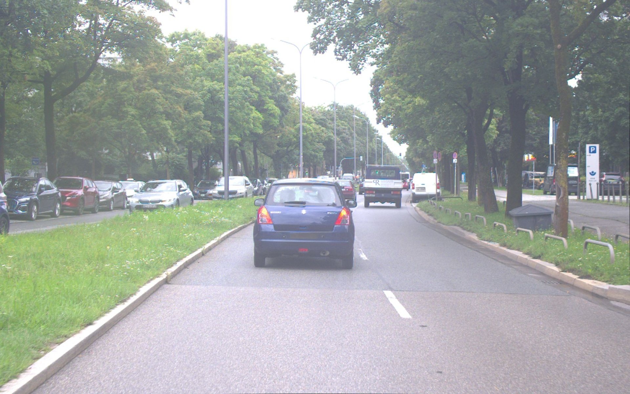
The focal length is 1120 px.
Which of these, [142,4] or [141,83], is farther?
[141,83]

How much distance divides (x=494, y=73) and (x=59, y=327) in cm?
2112

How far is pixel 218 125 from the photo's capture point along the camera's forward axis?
78.8 m

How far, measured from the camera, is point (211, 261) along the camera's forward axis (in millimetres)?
20567

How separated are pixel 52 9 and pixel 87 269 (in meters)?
25.9

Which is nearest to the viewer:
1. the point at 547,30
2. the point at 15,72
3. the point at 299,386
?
the point at 299,386

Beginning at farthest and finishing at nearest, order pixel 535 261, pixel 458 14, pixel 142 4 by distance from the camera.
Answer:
1. pixel 142 4
2. pixel 458 14
3. pixel 535 261

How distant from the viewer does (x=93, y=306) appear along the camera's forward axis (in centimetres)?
1110

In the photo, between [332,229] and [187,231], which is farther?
[187,231]

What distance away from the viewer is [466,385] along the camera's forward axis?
863cm

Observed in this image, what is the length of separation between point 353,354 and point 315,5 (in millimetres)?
30060

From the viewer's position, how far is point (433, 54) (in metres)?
34.1

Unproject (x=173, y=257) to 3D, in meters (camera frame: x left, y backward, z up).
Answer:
(2.18, -17.60, -1.00)

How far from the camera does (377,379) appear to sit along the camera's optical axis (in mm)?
8687

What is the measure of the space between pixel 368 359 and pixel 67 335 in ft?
8.80

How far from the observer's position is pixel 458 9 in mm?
34282

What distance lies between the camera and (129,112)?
68.5 m

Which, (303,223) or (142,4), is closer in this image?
(303,223)

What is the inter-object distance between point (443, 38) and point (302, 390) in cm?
2720

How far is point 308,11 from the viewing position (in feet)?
129

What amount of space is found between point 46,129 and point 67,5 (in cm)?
2675

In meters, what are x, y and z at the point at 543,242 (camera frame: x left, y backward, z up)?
(-4.83, -23.54, -1.03)

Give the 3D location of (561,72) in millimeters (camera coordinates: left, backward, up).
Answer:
(-6442, -29081, 3100)
